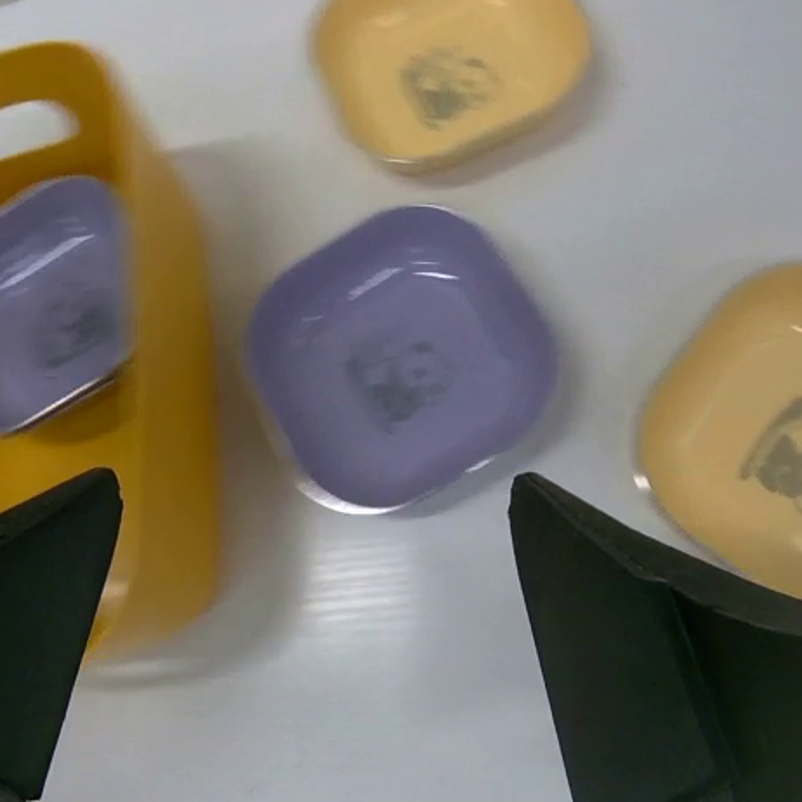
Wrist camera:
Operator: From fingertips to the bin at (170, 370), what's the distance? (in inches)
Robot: ~7.3 inches
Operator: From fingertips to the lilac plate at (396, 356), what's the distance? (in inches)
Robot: ~9.0 inches
